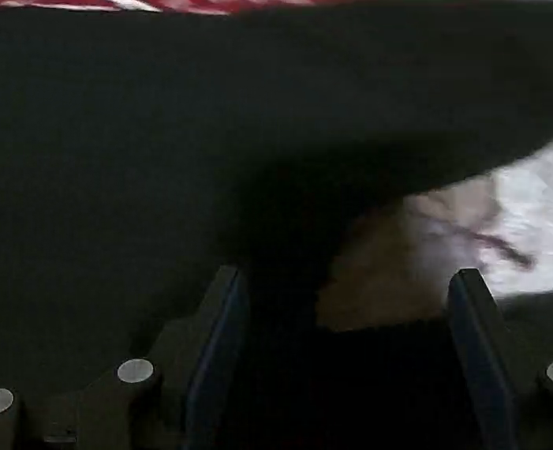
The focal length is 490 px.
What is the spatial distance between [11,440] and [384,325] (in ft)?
0.48

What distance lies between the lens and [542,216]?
8.55 inches

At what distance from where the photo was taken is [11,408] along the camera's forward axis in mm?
73

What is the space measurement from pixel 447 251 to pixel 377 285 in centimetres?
3.7

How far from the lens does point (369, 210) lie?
0.21 metres

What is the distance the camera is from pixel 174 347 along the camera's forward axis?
9.2 centimetres

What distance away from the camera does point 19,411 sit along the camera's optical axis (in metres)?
0.07

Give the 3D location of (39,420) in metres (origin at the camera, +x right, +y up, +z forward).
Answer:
(-0.044, -0.036, 0.076)

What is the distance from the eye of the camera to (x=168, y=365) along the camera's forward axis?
0.09 meters

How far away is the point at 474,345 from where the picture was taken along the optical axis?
0.09m

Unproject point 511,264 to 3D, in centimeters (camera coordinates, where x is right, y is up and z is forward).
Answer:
(10.5, -2.0, 20.1)

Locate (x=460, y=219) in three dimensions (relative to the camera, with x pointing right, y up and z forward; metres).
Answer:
(0.084, 0.002, 0.212)

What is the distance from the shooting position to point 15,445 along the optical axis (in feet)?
0.22

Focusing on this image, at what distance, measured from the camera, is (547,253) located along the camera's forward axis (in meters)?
0.21
